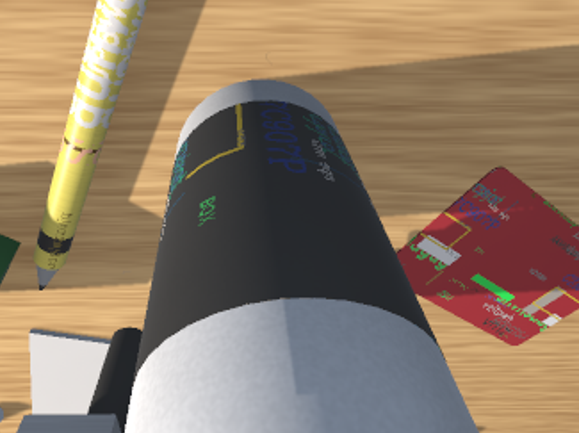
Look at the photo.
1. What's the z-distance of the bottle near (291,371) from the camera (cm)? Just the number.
4.6
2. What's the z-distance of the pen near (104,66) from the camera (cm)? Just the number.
10.1
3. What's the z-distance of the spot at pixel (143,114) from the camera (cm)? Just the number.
12.0
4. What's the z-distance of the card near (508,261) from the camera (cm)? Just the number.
17.0
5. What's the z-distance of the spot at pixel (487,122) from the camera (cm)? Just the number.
13.6
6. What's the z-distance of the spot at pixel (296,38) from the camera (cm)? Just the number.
11.4
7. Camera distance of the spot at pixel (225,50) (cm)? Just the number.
11.3
